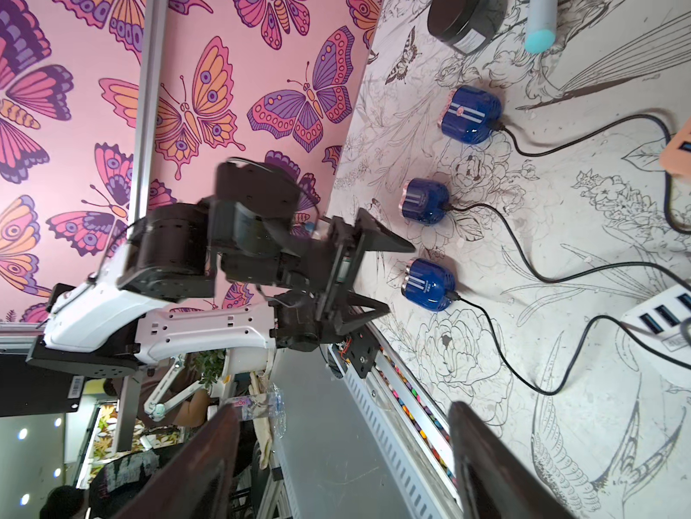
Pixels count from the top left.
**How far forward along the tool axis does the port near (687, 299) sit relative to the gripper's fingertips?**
Around 8.7 centimetres to go.

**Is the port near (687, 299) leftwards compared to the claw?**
no

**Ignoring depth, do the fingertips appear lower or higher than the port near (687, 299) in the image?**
The fingertips are lower in the image.

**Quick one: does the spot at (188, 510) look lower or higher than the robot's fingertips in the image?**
The spot at (188, 510) is lower in the image.

